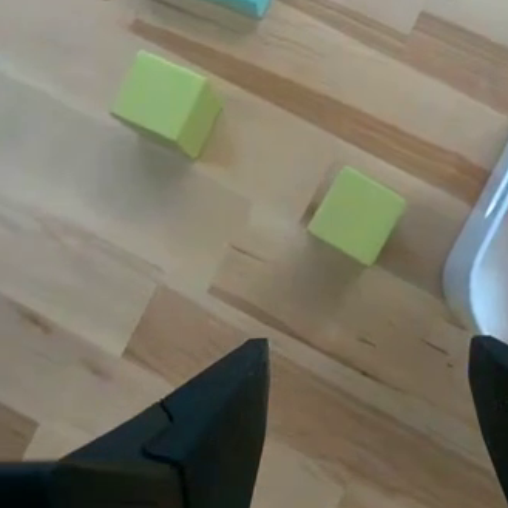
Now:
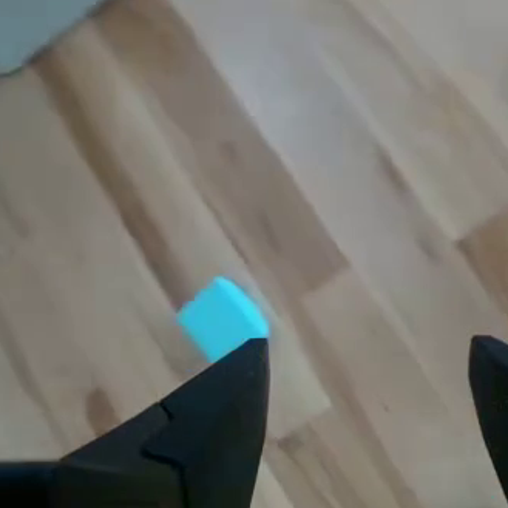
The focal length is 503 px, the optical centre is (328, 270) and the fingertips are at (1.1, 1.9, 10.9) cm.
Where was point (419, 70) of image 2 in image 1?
[11, 213]
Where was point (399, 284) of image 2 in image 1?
[84, 413]
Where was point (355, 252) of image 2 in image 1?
[34, 407]
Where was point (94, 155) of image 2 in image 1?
out of view
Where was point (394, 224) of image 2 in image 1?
[57, 364]
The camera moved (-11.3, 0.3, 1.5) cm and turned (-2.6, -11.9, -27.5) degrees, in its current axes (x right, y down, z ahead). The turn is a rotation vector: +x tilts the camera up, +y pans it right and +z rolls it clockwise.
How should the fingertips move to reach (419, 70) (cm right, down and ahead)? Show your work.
Match in image 1: (11, 213)
Lens distortion: small
Without the rotation = (11, 213) rotated by (2.6, 11.9, 27.5) degrees = (196, 91)
Shift in x = 196 - 419 = -223 px
Pixels from centre = 196 - 328 = -132 px
Depth = (focal length * move right - pixels from centre * move ahead) / shift = (503 * (-11.3) - (-132) * 1.5) / (-223) = (-5683.9 - (-198)) / (-223) = -5485.9 / (-223) = 24.6 cm
Right of the camera = (x - centre x) * depth / focal length = (419 - 328) * 24.6 / 503 = 4.5 cm
Down from the camera = (y - centre y) * depth / focal length = (70 - 270) * 24.6 / 503 = -9.8 cm
From the fingertips = (right, down, depth) - fingertips = (4.5, -9.8, 24.6) - (1.1, 1.9, 10.9) = (3.4, -11.7, 13.7) cm
Would the fingertips close on that exact spot? no
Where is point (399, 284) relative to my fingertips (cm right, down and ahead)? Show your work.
Match in image 1: (84, 413)
Lens distortion: small
Without the rotation = (84, 413) rotated by (2.6, 11.9, 27.5) degrees = (172, 285)
Shift in x = 172 - 399 = -227 px
Pixels from centre = 172 - 328 = -156 px
Depth = (focal length * move right - pixels from centre * move ahead) / shift = (503 * (-11.3) - (-156) * 1.5) / (-227) = (-5683.9 - (-234)) / (-227) = -5449.9 / (-227) = 24.0 cm
Right of the camera = (x - centre x) * depth / focal length = (399 - 328) * 24.0 / 503 = 3.4 cm
Down from the camera = (y - centre y) * depth / focal length = (284 - 270) * 24.0 / 503 = 0.7 cm
From the fingertips = (right, down, depth) - fingertips = (3.4, 0.7, 24.0) - (1.1, 1.9, 10.9) = (2.3, -1.2, 13.1) cm
Would the fingertips close on that exact spot? no
